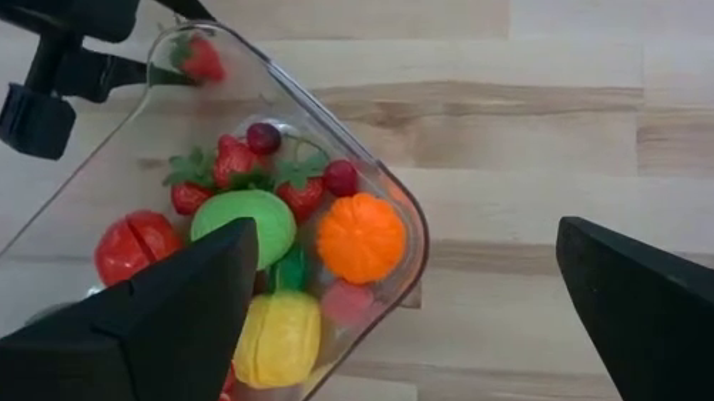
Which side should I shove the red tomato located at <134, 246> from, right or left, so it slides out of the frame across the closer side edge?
right
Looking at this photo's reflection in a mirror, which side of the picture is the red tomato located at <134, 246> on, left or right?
right
